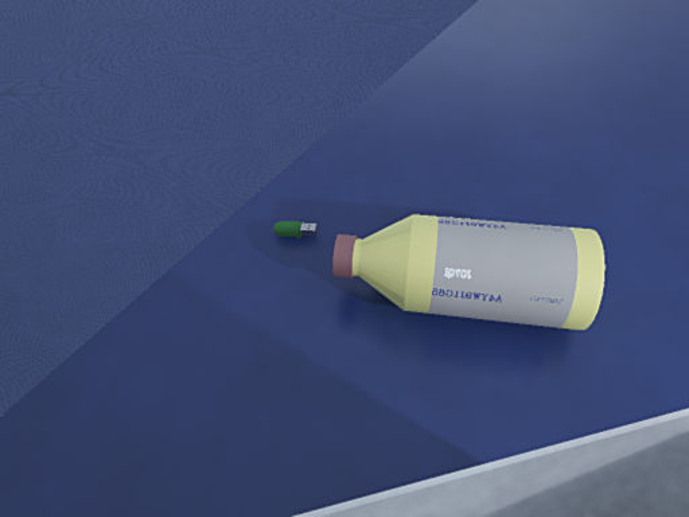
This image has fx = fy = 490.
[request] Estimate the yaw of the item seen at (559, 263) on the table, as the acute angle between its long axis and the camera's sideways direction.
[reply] 9 deg
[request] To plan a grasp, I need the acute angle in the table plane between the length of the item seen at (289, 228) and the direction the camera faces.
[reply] 82 deg
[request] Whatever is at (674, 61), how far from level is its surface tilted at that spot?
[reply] 0 deg
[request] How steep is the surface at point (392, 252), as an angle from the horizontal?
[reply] 41 deg
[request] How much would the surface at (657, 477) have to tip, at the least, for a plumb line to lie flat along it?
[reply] 0 deg
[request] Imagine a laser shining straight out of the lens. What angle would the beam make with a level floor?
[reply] 49 deg
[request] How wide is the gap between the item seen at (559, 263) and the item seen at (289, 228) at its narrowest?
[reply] 4.4 centimetres
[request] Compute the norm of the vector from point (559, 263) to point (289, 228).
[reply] 20.3 centimetres
